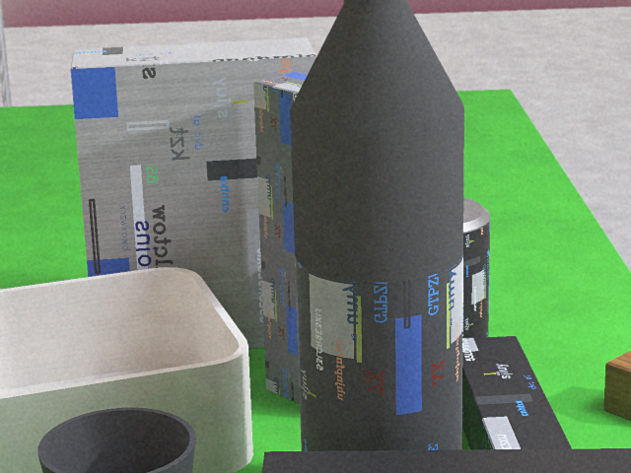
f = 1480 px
Between the point at (28,301) and the point at (301,300), the greater distance from the camera belongs to the point at (28,301).
Between the point at (474,104) and the point at (498,251), the greater distance from the camera belongs to the point at (474,104).
Between the point at (620,404) and the point at (603,27), the greater distance from the camera belongs to the point at (603,27).
Along the camera's viewing axis, the point at (135,132) is 39 inches out.
The real-world distance between the point at (28,301) and the point at (620,404) is approximately 15 inches.
The direct distance between the point at (498,251) and the point at (603,27) works out to 152 inches.
The 3D distance between the point at (474,104) and the point at (301,300) comes to 36 inches.
